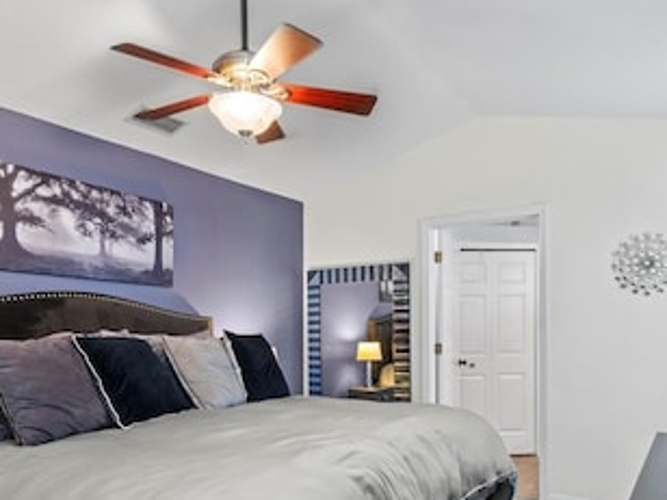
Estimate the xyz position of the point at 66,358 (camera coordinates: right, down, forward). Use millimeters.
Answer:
(-1184, 485, 2569)

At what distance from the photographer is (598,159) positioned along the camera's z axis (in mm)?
4182

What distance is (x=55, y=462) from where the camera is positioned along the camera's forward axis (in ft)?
5.94

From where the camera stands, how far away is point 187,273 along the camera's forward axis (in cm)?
433

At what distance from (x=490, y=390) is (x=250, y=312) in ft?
7.91

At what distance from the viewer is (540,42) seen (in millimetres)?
3256

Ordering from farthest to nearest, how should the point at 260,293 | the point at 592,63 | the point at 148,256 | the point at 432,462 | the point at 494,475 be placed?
the point at 260,293, the point at 148,256, the point at 592,63, the point at 494,475, the point at 432,462

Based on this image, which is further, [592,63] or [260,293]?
[260,293]

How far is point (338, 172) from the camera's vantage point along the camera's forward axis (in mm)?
5210

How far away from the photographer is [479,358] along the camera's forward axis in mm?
5595

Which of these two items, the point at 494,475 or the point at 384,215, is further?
the point at 384,215

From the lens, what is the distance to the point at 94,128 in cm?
372

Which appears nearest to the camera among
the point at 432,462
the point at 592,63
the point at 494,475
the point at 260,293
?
the point at 432,462

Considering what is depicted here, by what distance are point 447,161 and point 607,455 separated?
2421 mm

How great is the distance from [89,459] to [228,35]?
2.24 metres

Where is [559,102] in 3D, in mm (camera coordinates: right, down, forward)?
(1429, -904, 4048)

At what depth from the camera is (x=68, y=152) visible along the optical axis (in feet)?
11.8

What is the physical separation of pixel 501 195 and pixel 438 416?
2.27m

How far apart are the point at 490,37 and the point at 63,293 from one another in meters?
2.70

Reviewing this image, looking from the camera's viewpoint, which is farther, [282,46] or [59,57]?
[59,57]

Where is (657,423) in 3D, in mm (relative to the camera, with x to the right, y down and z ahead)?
(2043, 1112, 3770)

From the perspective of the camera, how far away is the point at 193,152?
4339 millimetres

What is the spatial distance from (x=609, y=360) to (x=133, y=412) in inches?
119
